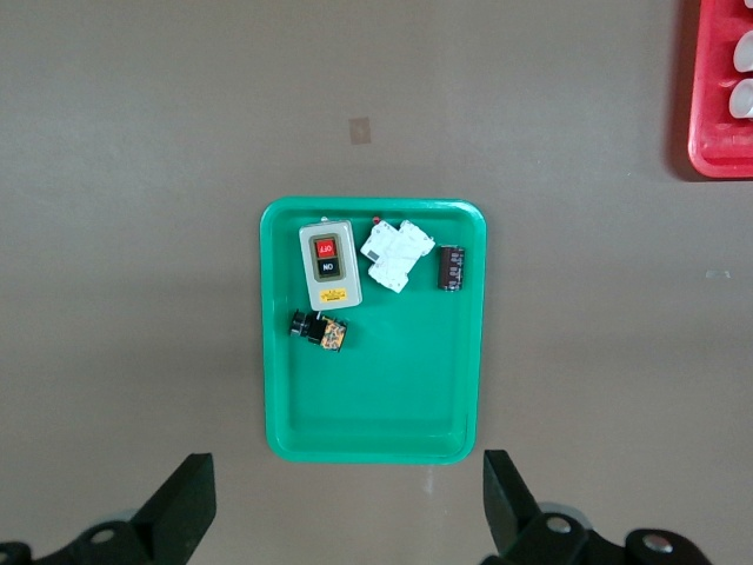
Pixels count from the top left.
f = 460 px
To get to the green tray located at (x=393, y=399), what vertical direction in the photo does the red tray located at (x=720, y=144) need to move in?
down

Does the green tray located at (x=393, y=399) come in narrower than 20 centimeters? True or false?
false

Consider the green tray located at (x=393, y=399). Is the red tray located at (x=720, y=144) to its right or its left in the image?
right

